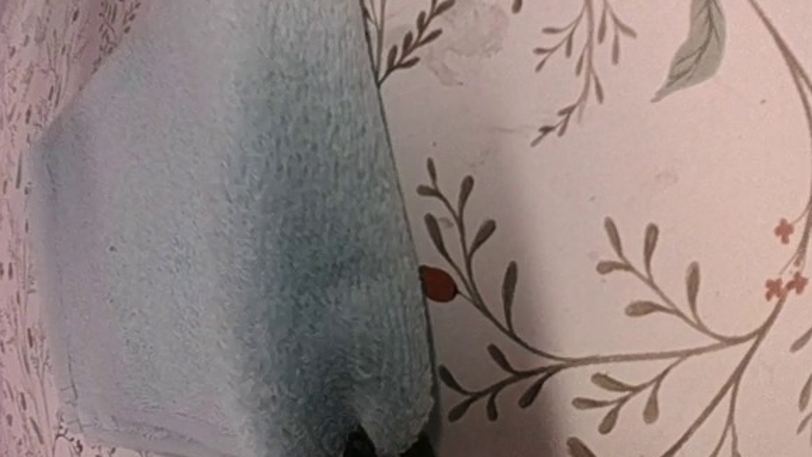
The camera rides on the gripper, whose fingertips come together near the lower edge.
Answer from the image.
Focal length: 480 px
The sideways and vertical offset from the gripper's axis to the towel located at (x=228, y=274) is 0.044 m to the left and 0.017 m up.
